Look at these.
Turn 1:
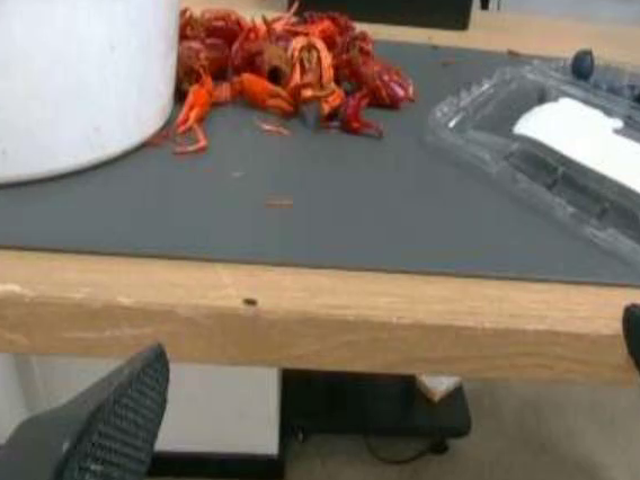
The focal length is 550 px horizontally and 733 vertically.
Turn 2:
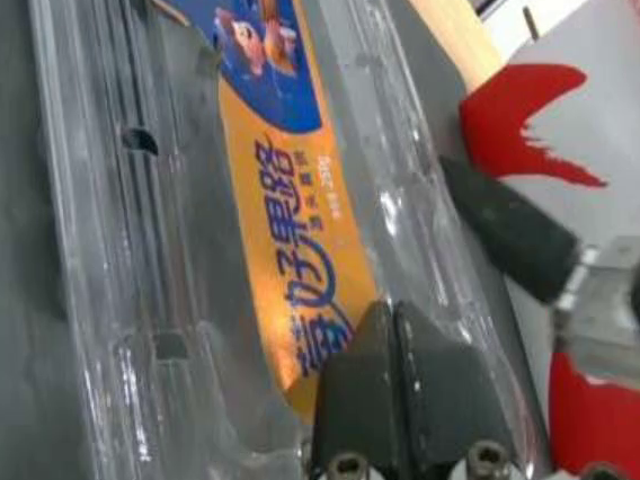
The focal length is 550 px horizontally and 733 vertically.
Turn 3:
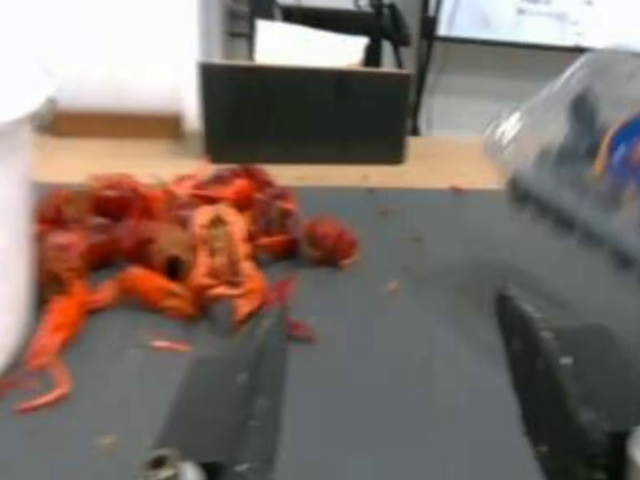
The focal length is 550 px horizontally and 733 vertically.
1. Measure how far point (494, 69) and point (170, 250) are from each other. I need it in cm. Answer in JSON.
{"result_cm": 279.6}
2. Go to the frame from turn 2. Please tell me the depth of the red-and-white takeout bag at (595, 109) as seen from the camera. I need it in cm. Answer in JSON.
{"result_cm": 37.3}
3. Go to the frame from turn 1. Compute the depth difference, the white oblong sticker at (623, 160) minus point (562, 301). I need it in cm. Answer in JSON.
{"result_cm": 6.7}
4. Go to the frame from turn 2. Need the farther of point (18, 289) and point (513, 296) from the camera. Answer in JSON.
{"result": "point (513, 296)"}
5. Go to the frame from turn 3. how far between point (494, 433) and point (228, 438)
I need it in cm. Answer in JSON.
{"result_cm": 17.0}
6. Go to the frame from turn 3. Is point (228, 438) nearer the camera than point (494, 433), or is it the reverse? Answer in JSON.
{"result": "point (228, 438)"}
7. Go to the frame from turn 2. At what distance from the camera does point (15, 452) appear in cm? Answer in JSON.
{"result_cm": 10.4}
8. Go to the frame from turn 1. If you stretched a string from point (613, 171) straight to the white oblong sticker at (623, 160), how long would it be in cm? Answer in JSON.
{"result_cm": 1.2}
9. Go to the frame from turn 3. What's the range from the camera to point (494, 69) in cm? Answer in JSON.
{"result_cm": 284.1}
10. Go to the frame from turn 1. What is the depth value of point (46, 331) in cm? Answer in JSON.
{"result_cm": 22.1}
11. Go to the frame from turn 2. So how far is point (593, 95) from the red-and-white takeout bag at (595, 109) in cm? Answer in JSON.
{"result_cm": 1.0}
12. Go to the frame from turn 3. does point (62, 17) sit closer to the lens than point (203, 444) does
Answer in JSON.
{"result": false}
